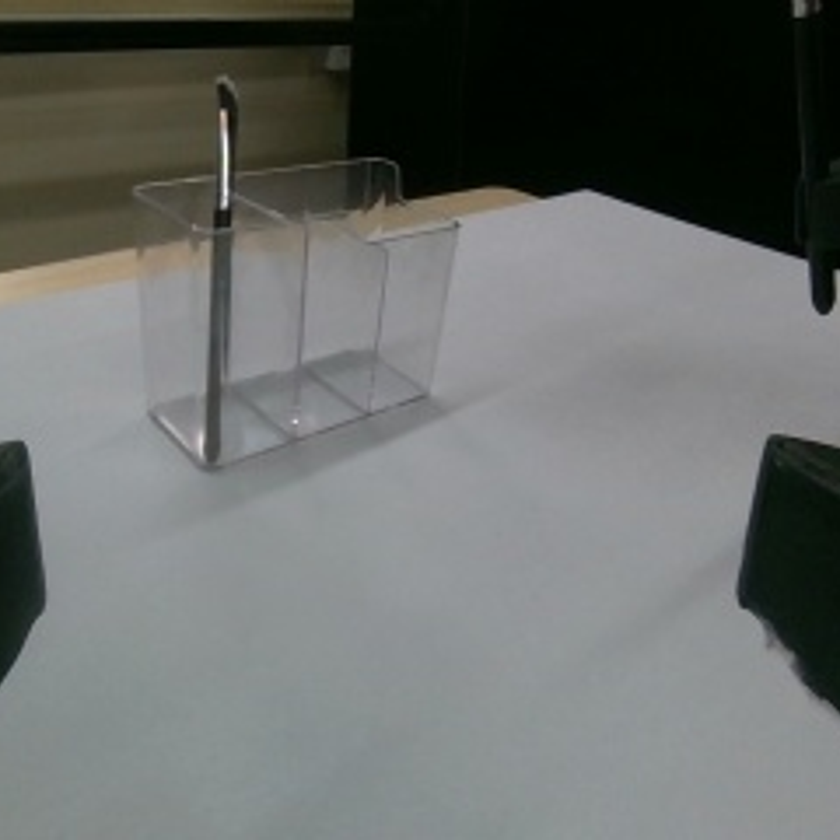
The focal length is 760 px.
the organiser, width -> Best guess: 13.0 centimeters.
How long would a straight line from the standing brush at [218, 264] to the organiser at [302, 313] be? -> About 4.0 centimeters, straight-line.
